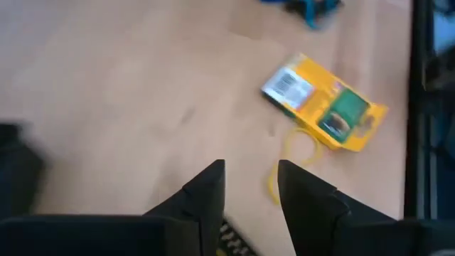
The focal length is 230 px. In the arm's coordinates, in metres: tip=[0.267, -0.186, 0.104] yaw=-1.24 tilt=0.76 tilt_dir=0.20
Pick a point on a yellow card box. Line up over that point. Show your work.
Yellow card box: at (323, 113)
Where the gripper would land: (226, 198)
Error right in the picture ~ 0.101 m
Error up in the picture ~ 0.085 m
Picture right, in the arm's axes = (cos(yaw), sin(yaw)) = (cos(-1.24), sin(-1.24)) = (0.325, -0.946)
Picture up, in the arm's axes = (-sin(yaw), cos(yaw)) = (0.946, 0.325)
Move = error right * picture right + error up * picture up = 0.101 * (0.325, -0.946) + 0.085 * (0.946, 0.325) = (0.113, -0.068) m
Goal = tip + move = (0.267, -0.186) + (0.113, -0.068) = (0.380, -0.254) m
Distance to move = sqrt(0.113**2 + (-0.068)**2) = 0.132 m
Already lined up (within 0.02 m)? 0.132 >= 0.02, so no
